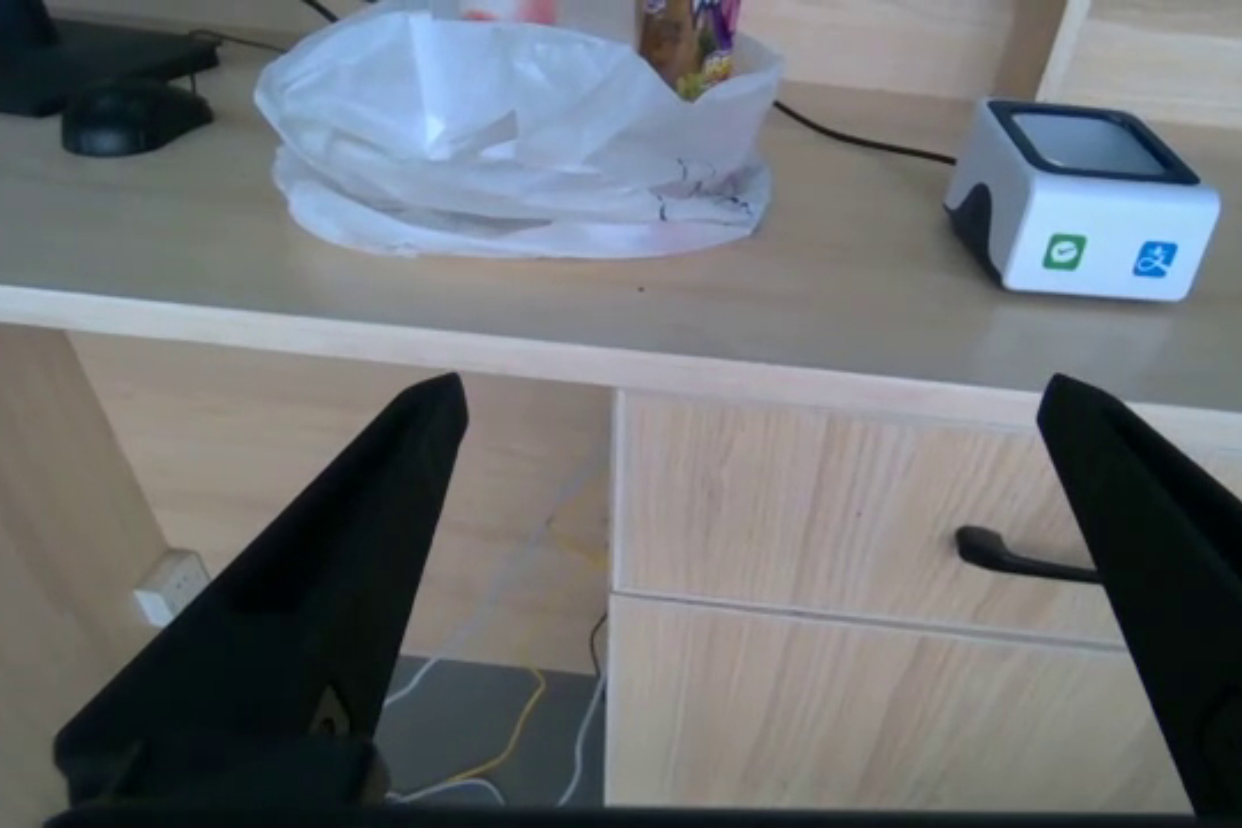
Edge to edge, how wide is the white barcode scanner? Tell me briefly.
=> Close to 13.2 cm.
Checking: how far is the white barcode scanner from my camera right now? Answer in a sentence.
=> It's roughly 34.6 cm from the lens.
